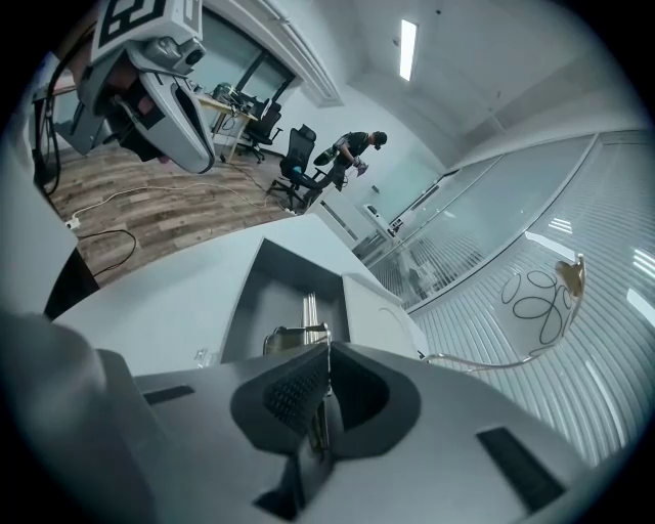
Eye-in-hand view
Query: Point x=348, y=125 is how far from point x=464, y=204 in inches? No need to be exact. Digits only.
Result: 130
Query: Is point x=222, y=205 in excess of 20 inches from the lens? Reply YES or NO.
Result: YES
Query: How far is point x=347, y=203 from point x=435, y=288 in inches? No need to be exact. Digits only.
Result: 25
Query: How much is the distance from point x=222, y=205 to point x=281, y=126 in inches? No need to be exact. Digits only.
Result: 132
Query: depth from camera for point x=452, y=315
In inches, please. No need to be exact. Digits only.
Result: 19
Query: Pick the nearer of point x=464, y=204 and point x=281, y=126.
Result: point x=464, y=204
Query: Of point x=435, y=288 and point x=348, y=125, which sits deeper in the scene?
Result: point x=348, y=125
